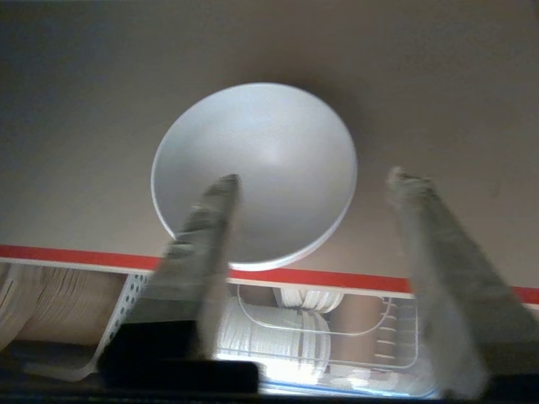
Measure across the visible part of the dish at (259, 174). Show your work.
Real span ≈ 12.3 cm
Edge pixels: (169, 129), (343, 217)
Span in pixels = √((343 - 169)² + (217 - 129)²) = 195 px
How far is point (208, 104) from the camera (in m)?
0.239
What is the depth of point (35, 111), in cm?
31.4
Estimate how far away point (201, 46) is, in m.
0.338
